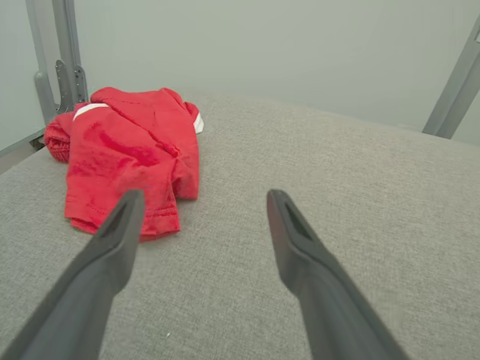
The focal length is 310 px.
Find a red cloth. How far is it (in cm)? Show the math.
Location: (124, 140)
Edges: (69, 163), (198, 163)
Size in pixels = 198 - 69 = 129 px
Actual size: about 11.4 cm
Depth = focal length * actual size / size in pixels = 310 * 11.4 / 129 = 27.4 cm
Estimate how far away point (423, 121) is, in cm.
69.7
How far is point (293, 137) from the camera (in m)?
0.370
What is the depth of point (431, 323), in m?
0.191
